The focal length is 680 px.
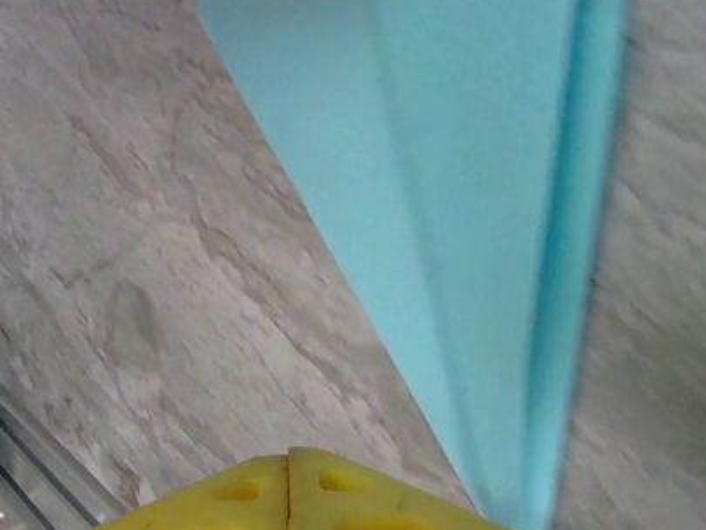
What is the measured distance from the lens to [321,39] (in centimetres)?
13.3

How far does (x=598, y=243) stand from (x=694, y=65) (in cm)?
2.8

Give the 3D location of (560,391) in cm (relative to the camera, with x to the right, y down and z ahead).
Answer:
(3.3, 2.0, 11.6)

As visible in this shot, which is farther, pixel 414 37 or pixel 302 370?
pixel 302 370

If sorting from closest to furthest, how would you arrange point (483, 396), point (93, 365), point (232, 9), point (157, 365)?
point (483, 396), point (232, 9), point (157, 365), point (93, 365)

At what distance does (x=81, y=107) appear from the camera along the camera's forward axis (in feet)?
0.66

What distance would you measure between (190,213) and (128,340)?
59mm

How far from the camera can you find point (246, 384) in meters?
0.17

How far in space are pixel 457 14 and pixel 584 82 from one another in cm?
2.5

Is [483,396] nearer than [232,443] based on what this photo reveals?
Yes

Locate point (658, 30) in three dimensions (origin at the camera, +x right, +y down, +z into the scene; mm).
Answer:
(41, -32, 94)

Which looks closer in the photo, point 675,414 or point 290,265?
point 675,414

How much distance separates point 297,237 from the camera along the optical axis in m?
0.15

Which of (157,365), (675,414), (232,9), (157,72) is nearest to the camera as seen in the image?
(675,414)

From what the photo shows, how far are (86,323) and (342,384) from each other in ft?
0.39

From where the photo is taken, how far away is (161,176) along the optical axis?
180 mm

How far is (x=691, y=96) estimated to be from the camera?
0.09 metres

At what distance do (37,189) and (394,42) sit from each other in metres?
0.16

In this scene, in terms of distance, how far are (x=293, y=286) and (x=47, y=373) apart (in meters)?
0.15

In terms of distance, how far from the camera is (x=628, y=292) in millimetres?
105

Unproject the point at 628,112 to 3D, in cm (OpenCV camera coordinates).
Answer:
(3.9, -2.2, 9.9)

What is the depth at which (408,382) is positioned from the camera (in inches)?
5.40

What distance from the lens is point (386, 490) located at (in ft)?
0.26
